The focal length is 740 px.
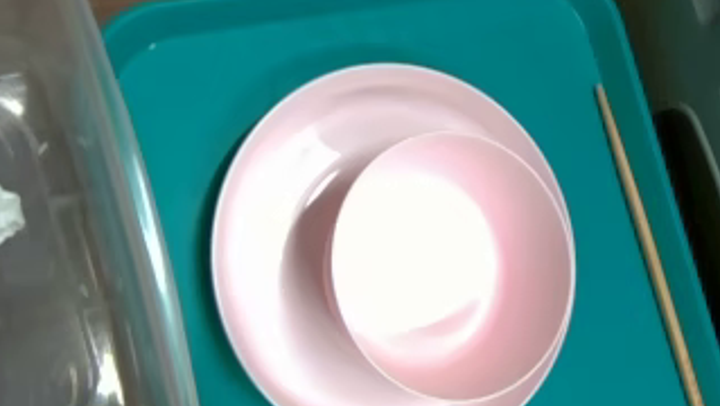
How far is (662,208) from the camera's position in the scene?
1.376 feet

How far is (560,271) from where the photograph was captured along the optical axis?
35.6 centimetres

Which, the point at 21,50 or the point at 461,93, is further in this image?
the point at 461,93

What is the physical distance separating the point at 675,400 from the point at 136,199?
1.088 feet

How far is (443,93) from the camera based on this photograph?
369mm

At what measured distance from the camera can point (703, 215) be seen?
16.54 inches

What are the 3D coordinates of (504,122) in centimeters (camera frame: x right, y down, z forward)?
(7.5, -4.1, 37.5)

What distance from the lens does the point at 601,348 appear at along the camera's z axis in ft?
1.306

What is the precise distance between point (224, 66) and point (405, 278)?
13.2 cm

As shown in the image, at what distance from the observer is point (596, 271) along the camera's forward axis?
406mm

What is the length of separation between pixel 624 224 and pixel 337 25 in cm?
19.9

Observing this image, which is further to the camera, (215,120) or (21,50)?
(215,120)

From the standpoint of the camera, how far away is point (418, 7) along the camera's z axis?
393mm

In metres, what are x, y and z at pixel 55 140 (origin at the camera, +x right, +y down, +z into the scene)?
(-0.126, -0.025, 0.316)

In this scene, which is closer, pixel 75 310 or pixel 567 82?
pixel 75 310

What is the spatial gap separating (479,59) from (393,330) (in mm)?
156

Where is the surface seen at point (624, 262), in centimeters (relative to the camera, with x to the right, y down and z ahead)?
(15.3, 3.5, 41.4)

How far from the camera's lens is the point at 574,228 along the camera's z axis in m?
0.406

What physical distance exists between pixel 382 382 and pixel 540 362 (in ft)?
0.250

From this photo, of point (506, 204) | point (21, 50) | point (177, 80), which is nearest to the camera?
point (21, 50)

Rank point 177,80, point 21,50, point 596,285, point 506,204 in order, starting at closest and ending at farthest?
1. point 21,50
2. point 177,80
3. point 506,204
4. point 596,285

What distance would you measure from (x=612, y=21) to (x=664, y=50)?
36 mm

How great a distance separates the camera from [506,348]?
35.4 cm
